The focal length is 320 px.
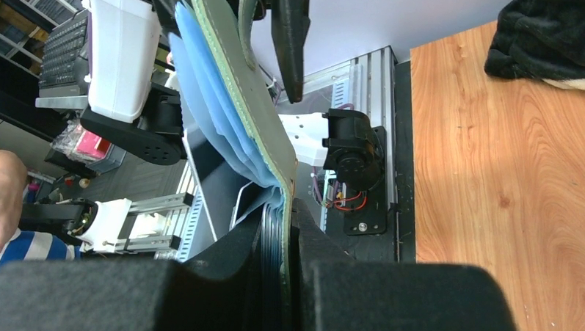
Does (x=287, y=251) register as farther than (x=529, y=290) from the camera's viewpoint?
No

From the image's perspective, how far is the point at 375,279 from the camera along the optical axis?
0.109 ft

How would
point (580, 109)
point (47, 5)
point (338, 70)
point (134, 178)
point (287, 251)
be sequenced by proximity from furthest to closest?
1. point (47, 5)
2. point (134, 178)
3. point (338, 70)
4. point (580, 109)
5. point (287, 251)

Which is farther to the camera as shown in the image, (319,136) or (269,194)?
(319,136)

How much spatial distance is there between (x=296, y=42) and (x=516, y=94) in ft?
1.55

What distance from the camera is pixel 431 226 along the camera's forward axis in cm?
44.4

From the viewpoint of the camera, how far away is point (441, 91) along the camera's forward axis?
54.1 centimetres

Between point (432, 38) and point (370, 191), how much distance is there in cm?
36.0

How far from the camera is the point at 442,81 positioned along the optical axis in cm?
54.9

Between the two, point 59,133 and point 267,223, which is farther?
point 59,133

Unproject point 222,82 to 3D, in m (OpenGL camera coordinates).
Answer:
(-0.021, 0.025, -0.095)

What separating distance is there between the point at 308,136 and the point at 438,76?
29.9cm

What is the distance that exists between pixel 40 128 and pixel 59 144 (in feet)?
1.41

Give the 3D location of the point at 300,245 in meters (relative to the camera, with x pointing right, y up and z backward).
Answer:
(0.002, -0.022, -0.088)

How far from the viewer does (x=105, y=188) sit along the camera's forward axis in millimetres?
3174

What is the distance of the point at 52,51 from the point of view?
67.0 cm

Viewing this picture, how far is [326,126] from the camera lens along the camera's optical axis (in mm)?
433

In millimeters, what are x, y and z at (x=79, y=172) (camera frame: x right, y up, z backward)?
(-2367, -73, -3511)

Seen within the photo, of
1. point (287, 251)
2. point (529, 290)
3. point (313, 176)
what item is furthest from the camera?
point (313, 176)

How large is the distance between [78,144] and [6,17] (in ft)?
6.15

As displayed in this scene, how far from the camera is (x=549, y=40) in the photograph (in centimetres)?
40.2

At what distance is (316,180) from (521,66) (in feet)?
1.21

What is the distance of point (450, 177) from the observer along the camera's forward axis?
462 mm
